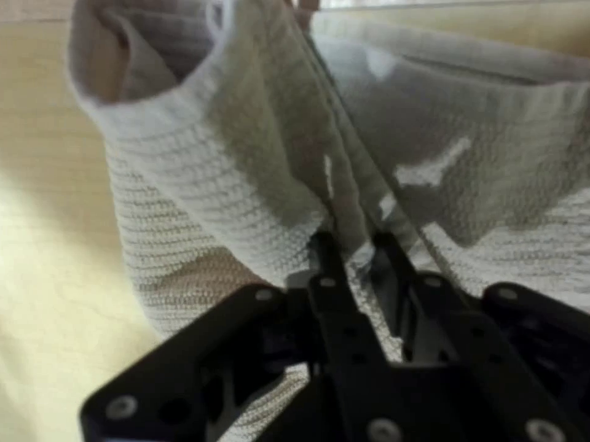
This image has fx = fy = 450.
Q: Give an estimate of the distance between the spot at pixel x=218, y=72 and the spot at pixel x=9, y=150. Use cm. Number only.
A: 14.7
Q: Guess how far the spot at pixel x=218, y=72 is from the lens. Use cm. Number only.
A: 12.4
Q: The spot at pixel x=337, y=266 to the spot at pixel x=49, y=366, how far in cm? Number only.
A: 24.7
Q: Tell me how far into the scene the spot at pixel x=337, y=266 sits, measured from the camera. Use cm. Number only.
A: 14.2
